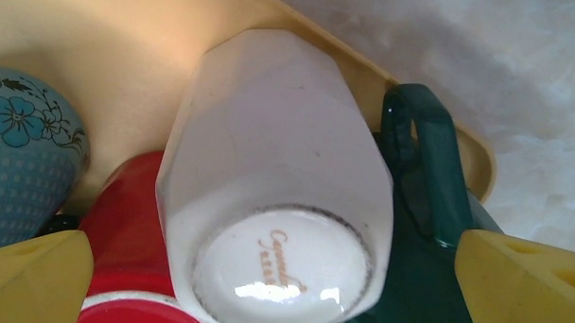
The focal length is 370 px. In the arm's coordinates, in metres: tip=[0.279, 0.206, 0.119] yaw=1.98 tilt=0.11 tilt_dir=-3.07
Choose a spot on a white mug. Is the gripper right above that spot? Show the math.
White mug: at (275, 182)
Going straight down, the gripper lands at: (275, 249)
Offset right in the image ≈ 0.000 m
Offset up in the image ≈ 0.021 m
Image right, in the arm's axes = (cos(yaw), sin(yaw)) = (cos(1.98), sin(1.98)) = (-0.398, 0.917)
Image up, in the arm's axes = (-sin(yaw), cos(yaw)) = (-0.917, -0.398)
Move = offset right × image right + offset up × image up = 0.000 × (-0.398, 0.917) + 0.021 × (-0.917, -0.398) = (-0.019, -0.008) m
Target = tip + move = (0.279, 0.206) + (-0.019, -0.008) = (0.260, 0.198) m
Distance to move = √((-0.019)² + (-0.008)²) = 0.021 m
Lined up (within 0.02 m)? 0.021 ≥ 0.02, so no
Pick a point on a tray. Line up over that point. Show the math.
Tray: at (95, 0)
Going straight down, the gripper lands at: (275, 249)
Offset right in the image ≈ -0.078 m
Offset up in the image ≈ 0.054 m
Image right, in the arm's axes = (cos(yaw), sin(yaw)) = (cos(1.98), sin(1.98)) = (-0.398, 0.917)
Image up, in the arm's axes = (-sin(yaw), cos(yaw)) = (-0.917, -0.398)
Move = offset right × image right + offset up × image up = -0.078 × (-0.398, 0.917) + 0.054 × (-0.917, -0.398) = (-0.018, -0.093) m
Target = tip + move = (0.279, 0.206) + (-0.018, -0.093) = (0.261, 0.113) m
Distance to move = √((-0.018)² + (-0.093)²) = 0.095 m
Lined up before moving (within 0.02 m)? 0.095 ≥ 0.02, so no
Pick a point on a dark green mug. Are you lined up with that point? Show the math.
Dark green mug: at (435, 206)
Going straight down, the gripper lands at: (275, 249)
Offset right in the image ≈ 0.060 m
Offset up in the image ≈ -0.013 m (measured in the arm's xy plane; from this camera angle, the point appears above the landing spot)
Image right, in the arm's axes = (cos(yaw), sin(yaw)) = (cos(1.98), sin(1.98)) = (-0.398, 0.917)
Image up, in the arm's axes = (-sin(yaw), cos(yaw)) = (-0.917, -0.398)
Move = offset right × image right + offset up × image up = 0.060 × (-0.398, 0.917) + (-0.013) × (-0.917, -0.398) = (-0.012, 0.060) m
Target = tip + move = (0.279, 0.206) + (-0.012, 0.060) = (0.267, 0.266) m
Distance to move = √((-0.012)² + 0.060²) = 0.061 m
Lined up (within 0.02 m)? 0.061 ≥ 0.02, so no
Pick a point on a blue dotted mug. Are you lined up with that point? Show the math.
Blue dotted mug: at (29, 146)
Going straight down, the gripper lands at: (275, 249)
Offset right in the image ≈ -0.098 m
Offset up in the image ≈ -0.001 m
Image right, in the arm's axes = (cos(yaw), sin(yaw)) = (cos(1.98), sin(1.98)) = (-0.398, 0.917)
Image up, in the arm's axes = (-sin(yaw), cos(yaw)) = (-0.917, -0.398)
Move = offset right × image right + offset up × image up = -0.098 × (-0.398, 0.917) + (-0.001) × (-0.917, -0.398) = (0.040, -0.089) m
Target = tip + move = (0.279, 0.206) + (0.040, -0.089) = (0.319, 0.117) m
Distance to move = √(0.040² + (-0.089)²) = 0.098 m
Lined up (within 0.02 m)? 0.098 ≥ 0.02, so no
